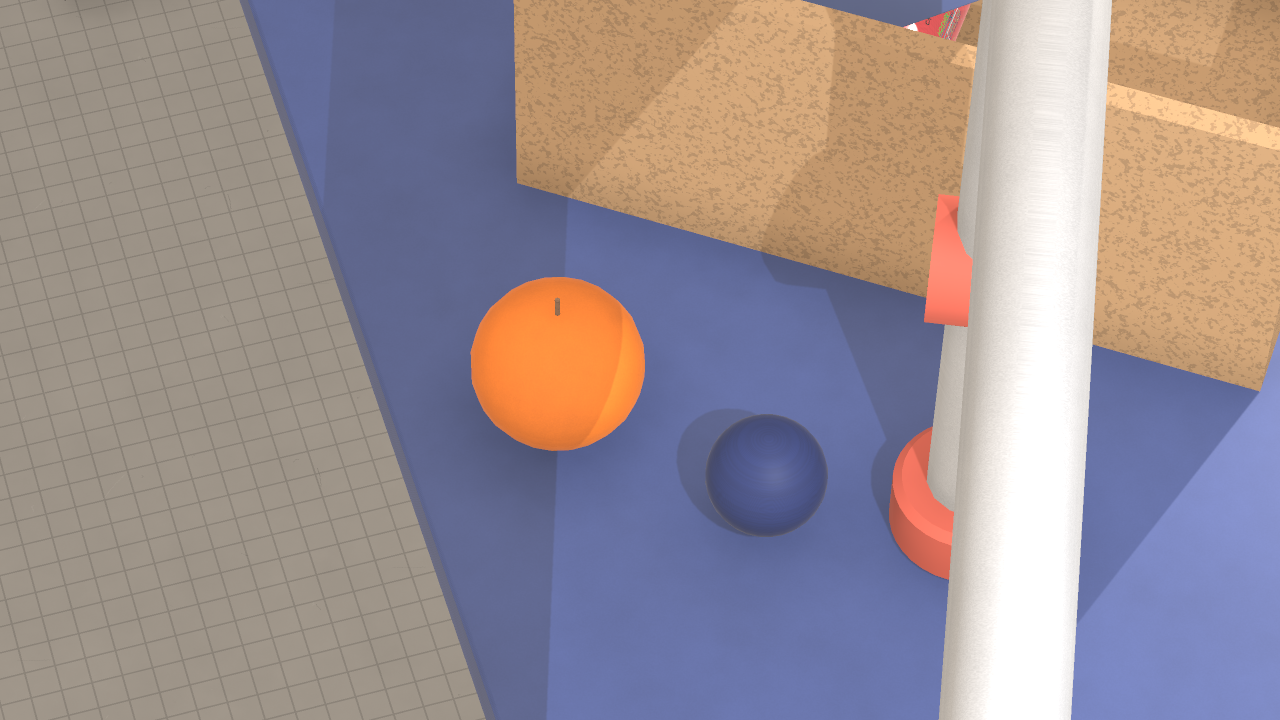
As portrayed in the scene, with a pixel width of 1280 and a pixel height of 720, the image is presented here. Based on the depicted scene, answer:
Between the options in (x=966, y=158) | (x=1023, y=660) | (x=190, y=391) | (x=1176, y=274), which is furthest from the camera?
(x=190, y=391)

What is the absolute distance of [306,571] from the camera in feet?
9.113

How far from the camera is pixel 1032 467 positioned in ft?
4.384

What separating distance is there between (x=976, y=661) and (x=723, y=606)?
52.9 centimetres

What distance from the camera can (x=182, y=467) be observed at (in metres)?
2.831

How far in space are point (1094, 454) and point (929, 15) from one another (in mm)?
222

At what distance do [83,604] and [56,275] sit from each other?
29.6 cm

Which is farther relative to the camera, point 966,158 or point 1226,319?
point 1226,319

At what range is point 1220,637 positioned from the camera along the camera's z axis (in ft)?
5.984

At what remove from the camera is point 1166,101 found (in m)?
1.797

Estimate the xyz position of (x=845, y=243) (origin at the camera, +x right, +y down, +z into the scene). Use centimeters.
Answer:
(10.0, -5.6, 193.3)

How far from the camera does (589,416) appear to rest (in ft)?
6.034

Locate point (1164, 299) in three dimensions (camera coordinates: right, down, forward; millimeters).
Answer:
(248, -29, 1884)

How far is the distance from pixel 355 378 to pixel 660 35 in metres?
1.054

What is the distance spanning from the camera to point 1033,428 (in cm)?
134.3

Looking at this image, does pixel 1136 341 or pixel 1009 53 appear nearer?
pixel 1009 53

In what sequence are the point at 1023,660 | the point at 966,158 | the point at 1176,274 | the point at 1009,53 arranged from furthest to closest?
the point at 1176,274, the point at 966,158, the point at 1009,53, the point at 1023,660

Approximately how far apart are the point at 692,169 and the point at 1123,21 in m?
0.268

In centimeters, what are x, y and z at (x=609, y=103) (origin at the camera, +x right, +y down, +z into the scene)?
(-1.5, -12.3, 191.4)

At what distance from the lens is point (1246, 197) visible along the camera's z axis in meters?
1.810

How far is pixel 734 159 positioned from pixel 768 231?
50 millimetres

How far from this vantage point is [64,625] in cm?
274.7

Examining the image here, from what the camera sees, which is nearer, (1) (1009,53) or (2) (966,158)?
(1) (1009,53)
